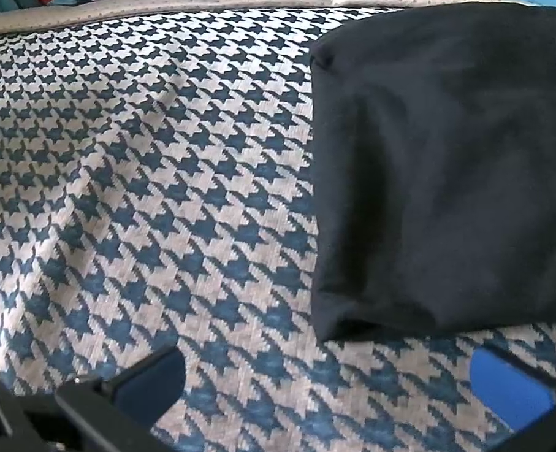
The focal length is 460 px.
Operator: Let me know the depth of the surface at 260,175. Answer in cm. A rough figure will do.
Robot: 26 centimeters.
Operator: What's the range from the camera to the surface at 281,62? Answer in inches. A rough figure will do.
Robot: 13 inches.
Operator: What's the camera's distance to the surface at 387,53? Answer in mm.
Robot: 257 millimeters.
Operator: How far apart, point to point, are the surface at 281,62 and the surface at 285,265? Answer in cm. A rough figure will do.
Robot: 17 centimeters.
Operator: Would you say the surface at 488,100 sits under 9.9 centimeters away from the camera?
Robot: No.
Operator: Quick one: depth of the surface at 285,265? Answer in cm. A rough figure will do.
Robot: 22 centimeters.
